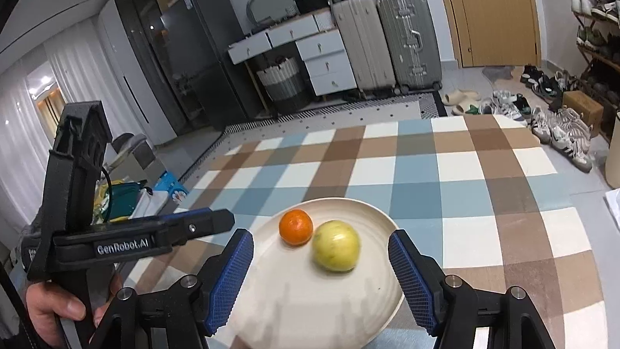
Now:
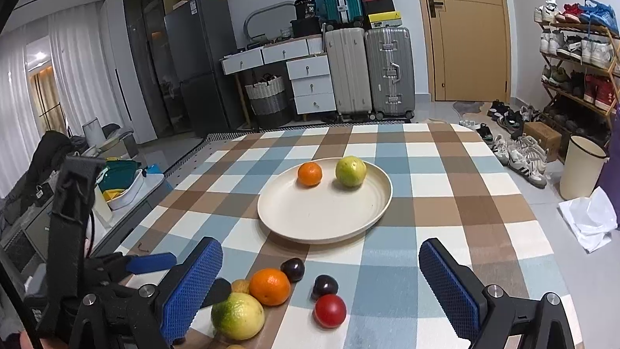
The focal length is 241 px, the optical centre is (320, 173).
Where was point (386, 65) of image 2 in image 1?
[405, 33]
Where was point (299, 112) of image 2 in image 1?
[317, 93]
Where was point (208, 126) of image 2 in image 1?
[225, 118]
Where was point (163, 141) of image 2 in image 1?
[184, 138]
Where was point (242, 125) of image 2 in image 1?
[260, 113]
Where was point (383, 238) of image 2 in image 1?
[386, 347]
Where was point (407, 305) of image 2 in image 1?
out of view
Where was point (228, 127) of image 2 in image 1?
[246, 117]
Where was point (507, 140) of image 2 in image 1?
[546, 112]
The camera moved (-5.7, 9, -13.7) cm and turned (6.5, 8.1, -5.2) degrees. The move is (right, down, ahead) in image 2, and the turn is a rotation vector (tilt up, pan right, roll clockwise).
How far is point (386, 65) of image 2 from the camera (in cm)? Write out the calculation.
Same point in image 1: (405, 33)
Lens distortion: too large to triangulate
Estimated depth ≈ 162.1 cm
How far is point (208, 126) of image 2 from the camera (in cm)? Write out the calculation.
Same point in image 1: (225, 118)
Lens distortion: too large to triangulate
Estimated depth ≈ 227.8 cm
